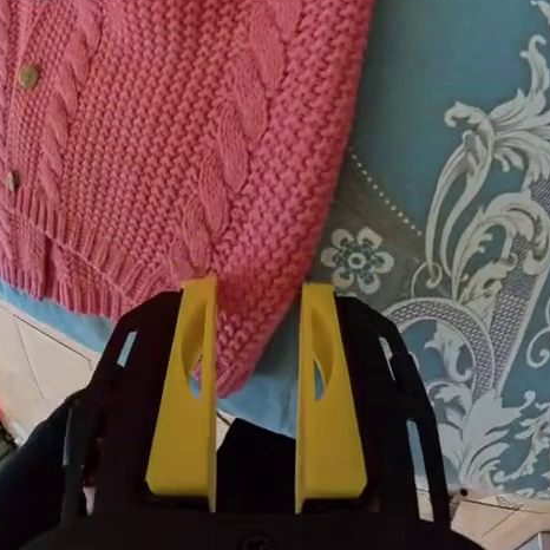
The camera is separated from the surface at (345, 438) by 67 mm.
The depth of the surface at (501, 106) is 123 mm.
A string stretched from the surface at (509, 215) to the surface at (501, 106) would measure 52 mm.
In this image, the surface at (485, 484) is behind the surface at (394, 38) by roughly 56 mm.
The surface at (509, 215) lies at roughly 137 mm from the camera.
Seen from the camera, the surface at (490, 449) lies at a depth of 175 mm.
In the real scene, the surface at (394, 38) and the surface at (345, 438) are separated by 166 mm, point to point.
